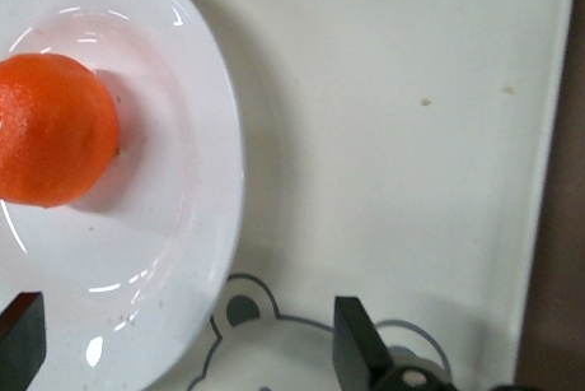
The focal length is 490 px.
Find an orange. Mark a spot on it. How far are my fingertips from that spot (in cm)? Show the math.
Where the fingertips would meet: at (193, 307), depth ~ 16.4 cm
Orange: at (37, 120), depth ~ 20.9 cm
Ahead = object depth - fingertip depth = 20.9 - 16.4 = 4.5 cm
Right of the fingertips ~ -6.9 cm
Down from the fingertips ~ -6.3 cm
Straight-line distance = sqrt(ahead**2 + right**2 + down**2) = sqrt(4.5**2 + (-6.9)**2 + (-6.3)**2) = 10.4 cm
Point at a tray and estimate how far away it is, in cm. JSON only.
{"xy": [393, 49], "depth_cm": 19.8}
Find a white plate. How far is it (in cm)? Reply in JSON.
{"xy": [127, 263], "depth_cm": 25.5}
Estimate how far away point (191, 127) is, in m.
0.228
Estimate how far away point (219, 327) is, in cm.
22.7
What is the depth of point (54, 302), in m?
0.272
